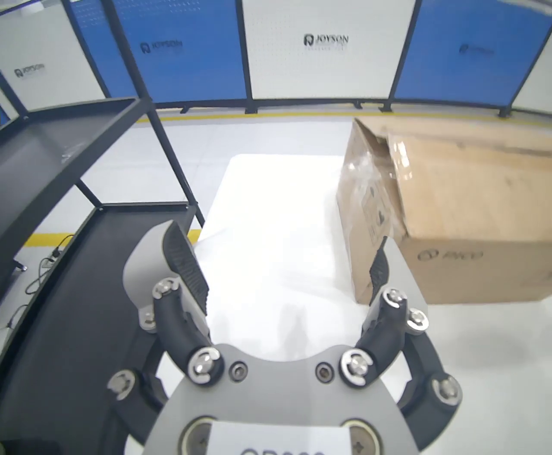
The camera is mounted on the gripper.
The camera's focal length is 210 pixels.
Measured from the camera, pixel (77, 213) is 52.7 inches away.
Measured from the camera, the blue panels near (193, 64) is 72.8 inches away.
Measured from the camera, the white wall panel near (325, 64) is 74.8 inches away.
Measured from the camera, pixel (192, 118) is 83.6 inches away.
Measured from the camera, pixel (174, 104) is 84.0 inches away.
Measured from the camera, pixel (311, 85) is 80.5 inches away.
